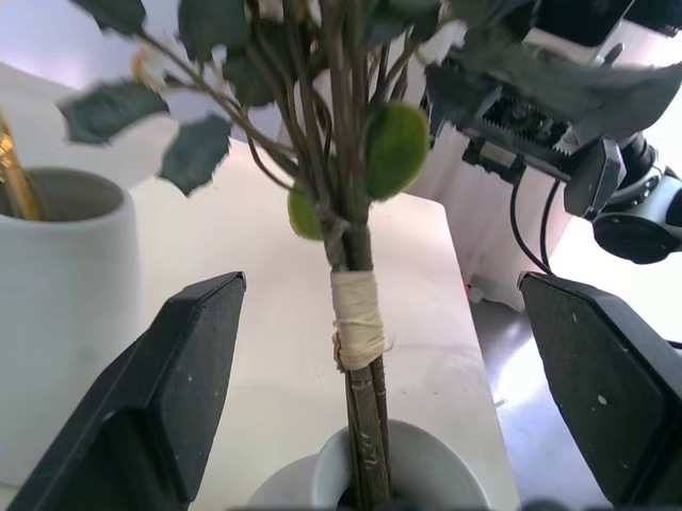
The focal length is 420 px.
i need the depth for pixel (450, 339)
41.6 centimetres.
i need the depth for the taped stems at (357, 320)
9.9 centimetres.
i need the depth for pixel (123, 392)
6.0 centimetres.
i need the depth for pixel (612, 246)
35.5 centimetres.
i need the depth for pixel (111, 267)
17.1 centimetres.
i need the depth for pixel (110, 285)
17.3 centimetres.
